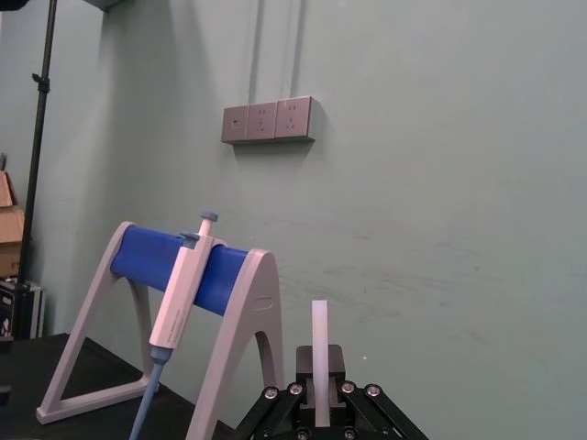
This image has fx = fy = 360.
Can you tell how far the point at x=249, y=165 is from the camera (cm)? Number only. 89.7
Can you tell how far the point at x=325, y=124 is from the camera (cm)? Number only. 77.6
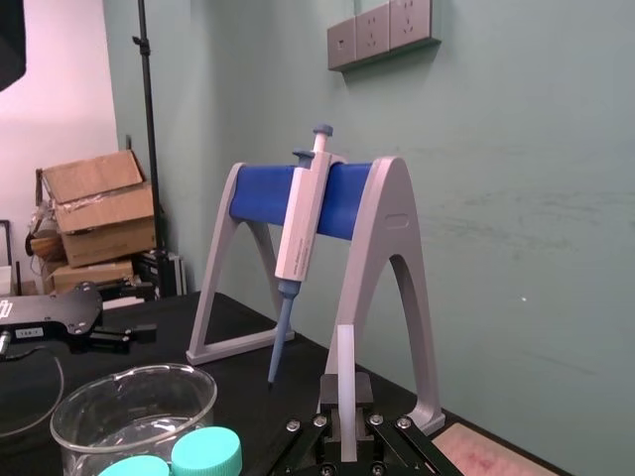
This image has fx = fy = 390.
Can you tell how far the point at x=367, y=32 is from the camera (cm)? Number only. 75.3
Can you tell how far the point at x=347, y=229 is from the camera (cm)? Number only. 34.2
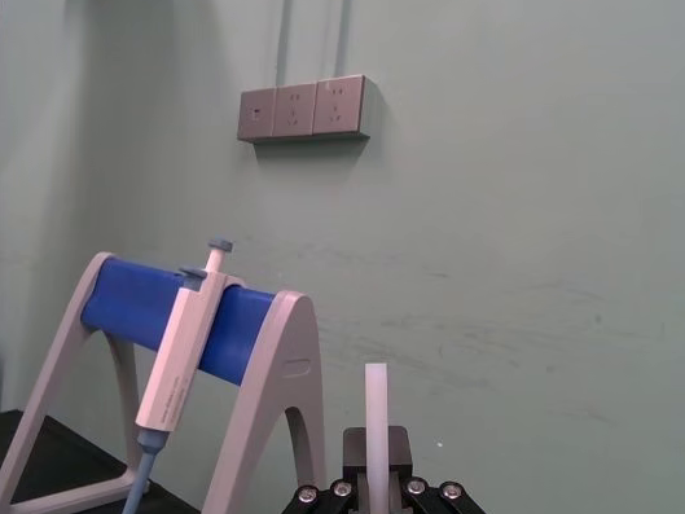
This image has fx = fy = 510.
Can you tell how far the point at x=58, y=241 is from the camera (cm)? Number only. 133.9
Can you tell how far the point at x=114, y=21 is from the camera (cm)? Number only. 124.2
